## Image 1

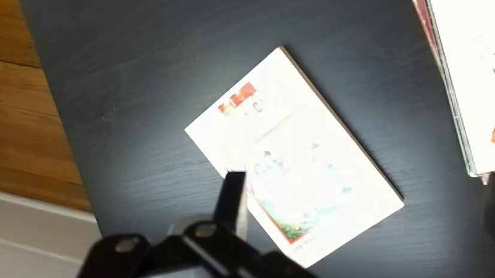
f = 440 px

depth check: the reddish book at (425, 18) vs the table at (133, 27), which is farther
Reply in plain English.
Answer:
That would be the table.
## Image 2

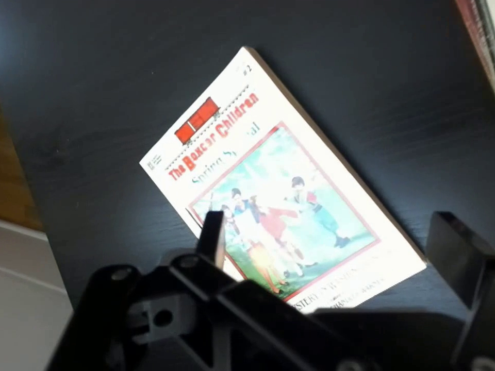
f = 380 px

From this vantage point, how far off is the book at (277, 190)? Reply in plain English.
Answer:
About 279 mm from the camera.
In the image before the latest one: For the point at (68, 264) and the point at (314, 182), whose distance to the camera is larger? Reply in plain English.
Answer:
Probably the point at (68, 264).
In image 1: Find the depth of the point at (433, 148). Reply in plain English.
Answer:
Around 407 mm.
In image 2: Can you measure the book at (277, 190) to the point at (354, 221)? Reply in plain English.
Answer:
It comes to 59 mm.
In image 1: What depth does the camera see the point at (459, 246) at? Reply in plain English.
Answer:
Estimated at 420 mm.
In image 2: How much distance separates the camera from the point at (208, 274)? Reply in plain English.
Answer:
110 mm from the camera.
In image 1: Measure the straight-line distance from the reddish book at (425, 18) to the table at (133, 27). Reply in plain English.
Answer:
289 mm or so.
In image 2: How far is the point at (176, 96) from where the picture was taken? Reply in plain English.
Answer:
Roughly 305 mm from the viewpoint.
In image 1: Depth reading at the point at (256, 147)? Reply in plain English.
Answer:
Maybe 448 mm.
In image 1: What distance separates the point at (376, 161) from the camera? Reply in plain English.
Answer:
The depth is 426 mm.
